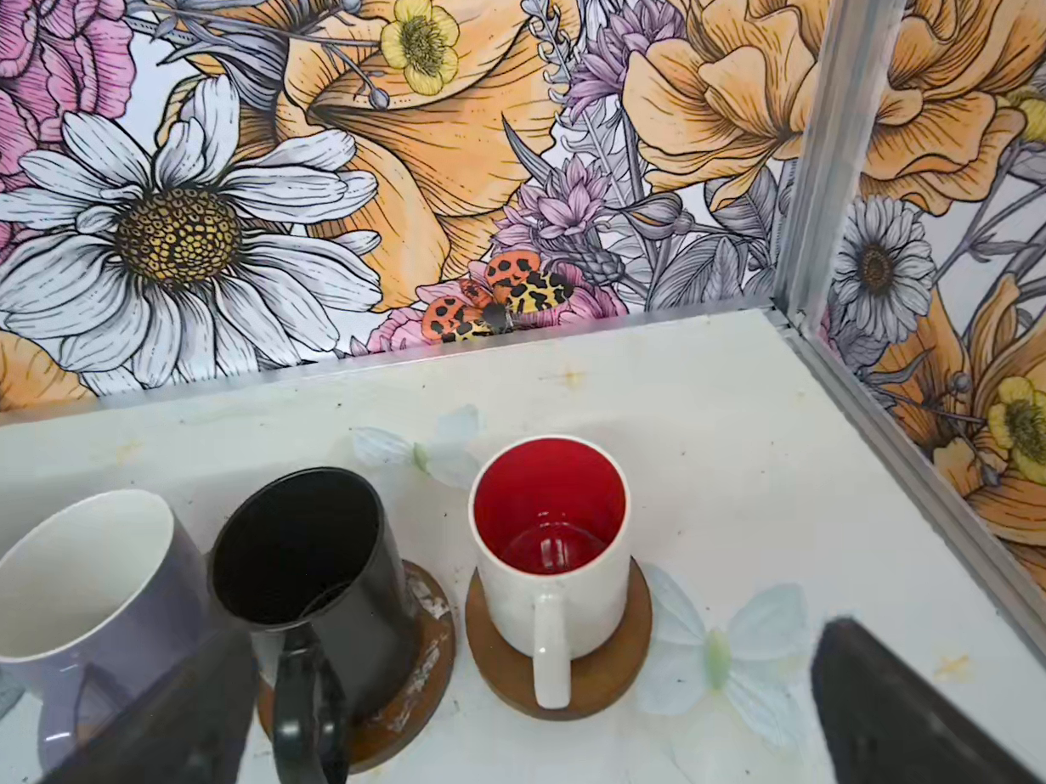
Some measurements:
1. Width of the red-lined cup at pixel (x=548, y=506) please. Roughly is fine.
3in
2. Report the depth value at the black cup at pixel (x=305, y=553). Roughly is fine.
13in
3. Q: distance between the lilac cup at pixel (x=89, y=602) and the red-lined cup at pixel (x=548, y=506)? Roughly is fine.
11in
4. Camera distance of the red-lined cup at pixel (x=548, y=506)? Roughly is fine.
14in
